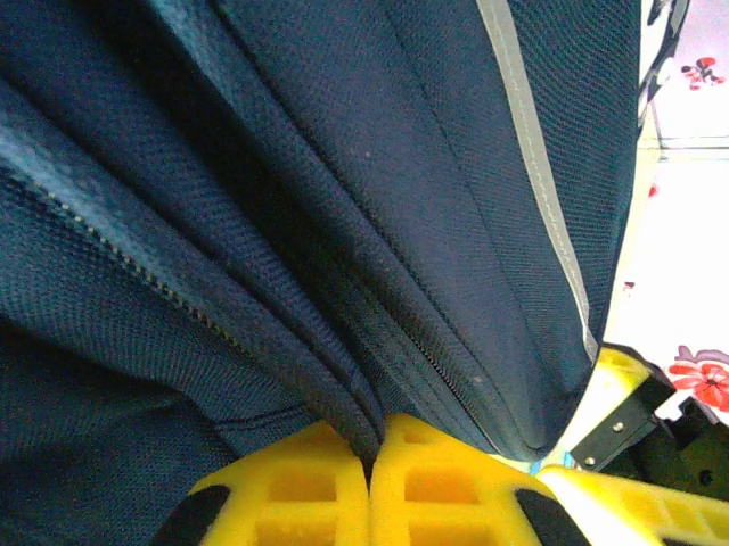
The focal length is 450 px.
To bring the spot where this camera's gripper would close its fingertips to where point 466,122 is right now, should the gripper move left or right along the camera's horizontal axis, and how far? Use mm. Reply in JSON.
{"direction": "right", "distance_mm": 19}

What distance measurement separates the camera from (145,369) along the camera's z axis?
0.241 ft

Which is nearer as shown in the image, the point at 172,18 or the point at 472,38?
the point at 172,18

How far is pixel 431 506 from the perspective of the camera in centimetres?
6.0

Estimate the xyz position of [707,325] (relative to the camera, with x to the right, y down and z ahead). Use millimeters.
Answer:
(520, 81, 670)

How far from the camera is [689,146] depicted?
72.9 centimetres

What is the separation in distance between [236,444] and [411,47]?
8.6 cm

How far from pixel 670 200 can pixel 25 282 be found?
89.6cm

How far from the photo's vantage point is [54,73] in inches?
1.66

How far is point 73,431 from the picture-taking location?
7.4 cm

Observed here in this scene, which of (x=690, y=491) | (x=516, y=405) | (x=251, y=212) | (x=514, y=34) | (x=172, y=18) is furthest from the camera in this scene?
(x=690, y=491)

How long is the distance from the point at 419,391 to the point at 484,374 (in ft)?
0.056

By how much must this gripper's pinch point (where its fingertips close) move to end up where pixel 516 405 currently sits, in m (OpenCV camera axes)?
(0.040, 0.007, 0.027)

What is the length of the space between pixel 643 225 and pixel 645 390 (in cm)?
66.5

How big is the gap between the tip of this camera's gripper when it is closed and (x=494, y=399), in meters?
0.035

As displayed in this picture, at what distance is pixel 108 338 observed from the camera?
65mm

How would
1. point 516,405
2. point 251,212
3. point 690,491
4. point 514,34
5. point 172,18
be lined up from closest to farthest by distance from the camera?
1. point 172,18
2. point 251,212
3. point 514,34
4. point 516,405
5. point 690,491

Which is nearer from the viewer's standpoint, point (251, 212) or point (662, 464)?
point (251, 212)

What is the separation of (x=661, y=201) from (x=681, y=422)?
2.207ft

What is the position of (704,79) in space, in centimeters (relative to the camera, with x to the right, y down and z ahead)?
(45.2, -25.7, 58.9)

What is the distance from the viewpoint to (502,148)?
9.9cm

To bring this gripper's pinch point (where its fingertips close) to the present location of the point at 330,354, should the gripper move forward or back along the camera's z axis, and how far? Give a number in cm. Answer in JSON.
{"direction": "back", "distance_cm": 2.7}

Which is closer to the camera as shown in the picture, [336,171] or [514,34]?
[336,171]

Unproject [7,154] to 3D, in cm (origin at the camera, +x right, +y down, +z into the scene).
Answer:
(-3.2, -1.1, 4.0)

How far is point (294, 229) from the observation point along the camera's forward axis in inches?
2.69

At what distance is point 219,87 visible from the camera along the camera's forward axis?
0.164ft

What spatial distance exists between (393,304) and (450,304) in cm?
1.5
